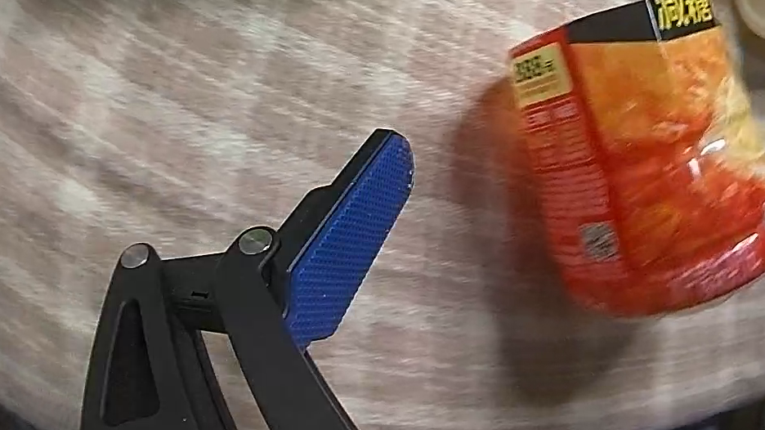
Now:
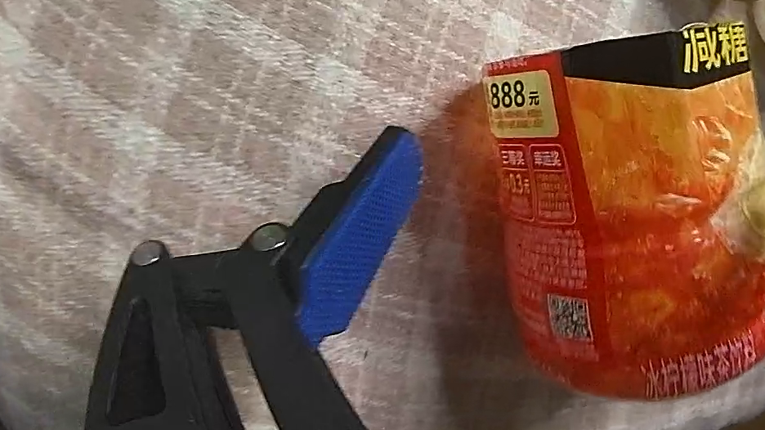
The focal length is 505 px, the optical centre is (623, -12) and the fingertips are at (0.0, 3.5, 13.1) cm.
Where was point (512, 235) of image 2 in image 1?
[544, 186]
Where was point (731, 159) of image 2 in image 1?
[709, 94]
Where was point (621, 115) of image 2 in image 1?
[617, 67]
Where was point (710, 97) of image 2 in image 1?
[684, 47]
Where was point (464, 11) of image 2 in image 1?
[485, 21]
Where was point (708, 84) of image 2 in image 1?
[680, 37]
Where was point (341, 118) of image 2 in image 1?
[395, 113]
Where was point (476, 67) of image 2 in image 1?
[499, 64]
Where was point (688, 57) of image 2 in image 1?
[661, 18]
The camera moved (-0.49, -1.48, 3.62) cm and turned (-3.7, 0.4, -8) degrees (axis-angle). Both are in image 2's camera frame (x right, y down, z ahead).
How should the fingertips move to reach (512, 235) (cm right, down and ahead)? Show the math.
Same point in image 1: (544, 186)
Lens distortion: too large to triangulate
Depth: about 11.8 cm
Right of the camera: about -2.9 cm
Down from the camera: about 6.4 cm
Offset = (right, down, depth) - fingertips = (-2.9, 6.4, 11.8) - (0.0, 3.5, 13.1) = (-2.9, 2.9, -1.3) cm
Between the fingers? no
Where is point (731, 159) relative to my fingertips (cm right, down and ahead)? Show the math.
Same point in image 1: (709, 94)
Lens distortion: small
Without the rotation = (709, 94) rotated by (3.7, -0.4, 8) degrees = (691, 71)
Disparity in y = 71 - 159 = -88 px
Pixels from centre = 71 - (-12) = 83 px
Depth = (focal length * move down - pixels from centre * move ahead) / disparity = (505 * (-1.48) - 83 * 3.62) / (-88) = (-747.4 - 300.46) / (-88) = -1047.86 / (-88) = 11.9 cm
Right of the camera: about 2.7 cm
Down from the camera: about 4.3 cm
Offset = (right, down, depth) - fingertips = (2.7, 4.3, 11.9) - (0.0, 3.5, 13.1) = (2.7, 0.8, -1.2) cm
Between the fingers? maybe
